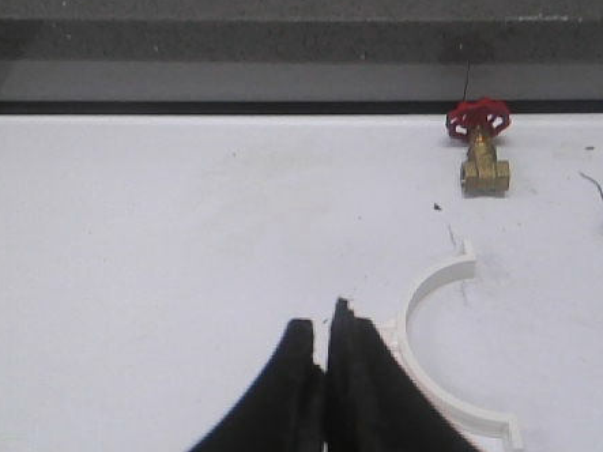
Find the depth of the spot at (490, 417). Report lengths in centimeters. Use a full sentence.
The distance between the lens and the spot at (490, 417) is 38.6 centimeters.
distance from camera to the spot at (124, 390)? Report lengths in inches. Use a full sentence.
The camera is separated from the spot at (124, 390) by 16.4 inches.
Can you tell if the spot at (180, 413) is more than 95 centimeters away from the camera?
No.
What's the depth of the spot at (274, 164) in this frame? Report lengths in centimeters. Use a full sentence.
Seen from the camera, the spot at (274, 164) lies at a depth of 54.5 centimeters.
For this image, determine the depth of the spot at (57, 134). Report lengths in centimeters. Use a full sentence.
The z-distance from the camera to the spot at (57, 134) is 57.9 centimeters.
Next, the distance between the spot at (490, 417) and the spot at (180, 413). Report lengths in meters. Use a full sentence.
The 3D distance between the spot at (490, 417) and the spot at (180, 413) comes to 0.182 meters.
